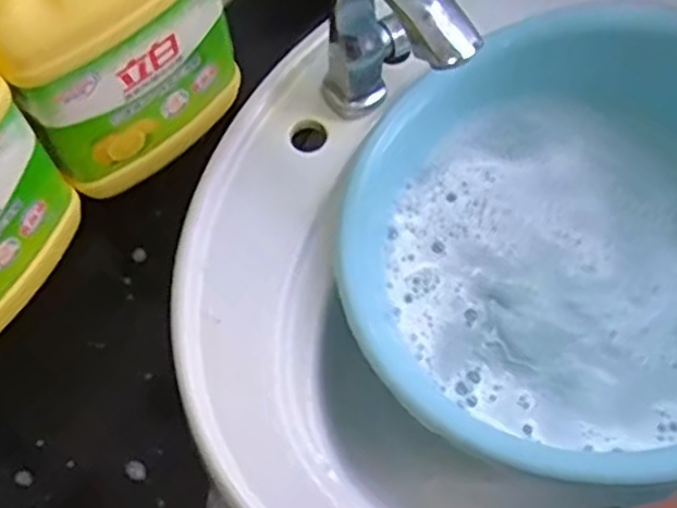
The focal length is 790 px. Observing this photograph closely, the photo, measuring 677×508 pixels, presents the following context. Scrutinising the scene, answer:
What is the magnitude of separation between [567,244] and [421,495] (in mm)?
207

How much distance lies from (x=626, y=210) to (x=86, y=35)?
0.39 metres

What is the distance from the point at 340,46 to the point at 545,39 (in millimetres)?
173

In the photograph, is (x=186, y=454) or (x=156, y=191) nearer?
(x=186, y=454)

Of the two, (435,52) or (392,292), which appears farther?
(392,292)

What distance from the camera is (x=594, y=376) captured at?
528mm

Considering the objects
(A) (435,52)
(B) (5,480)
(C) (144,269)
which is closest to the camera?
(A) (435,52)

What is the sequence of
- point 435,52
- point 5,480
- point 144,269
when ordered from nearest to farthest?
point 435,52, point 5,480, point 144,269

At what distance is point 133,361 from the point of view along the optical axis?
0.53 m

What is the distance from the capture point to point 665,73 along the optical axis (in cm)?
57.2

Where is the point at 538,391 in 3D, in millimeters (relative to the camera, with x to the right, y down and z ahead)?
(134, 92, 523)

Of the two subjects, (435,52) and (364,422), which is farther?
(364,422)

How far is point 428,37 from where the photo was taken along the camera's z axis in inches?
17.62

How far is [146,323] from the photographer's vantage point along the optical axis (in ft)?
1.77

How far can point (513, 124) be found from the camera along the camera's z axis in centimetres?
60.2

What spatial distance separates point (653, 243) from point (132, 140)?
1.219ft

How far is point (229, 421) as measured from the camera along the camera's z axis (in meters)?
0.50

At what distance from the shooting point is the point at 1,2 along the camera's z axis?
0.40 m

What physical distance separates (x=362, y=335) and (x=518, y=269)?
13.9 cm

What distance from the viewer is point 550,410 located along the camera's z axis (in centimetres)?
51.7

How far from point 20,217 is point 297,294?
17.9 cm

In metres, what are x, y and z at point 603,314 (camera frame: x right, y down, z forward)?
(0.185, 0.042, 0.544)

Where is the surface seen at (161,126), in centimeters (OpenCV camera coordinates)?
(-11.8, -8.5, 52.6)
